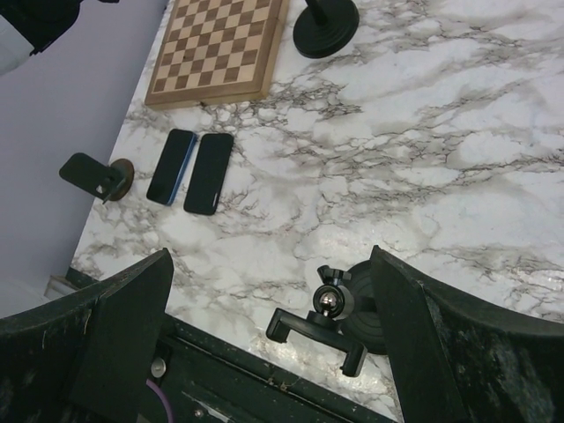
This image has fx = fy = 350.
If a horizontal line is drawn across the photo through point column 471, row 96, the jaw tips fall below it.
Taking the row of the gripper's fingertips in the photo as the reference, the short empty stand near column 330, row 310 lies below it.
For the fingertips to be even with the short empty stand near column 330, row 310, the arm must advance 3.4 centimetres.
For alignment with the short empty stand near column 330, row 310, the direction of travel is right.
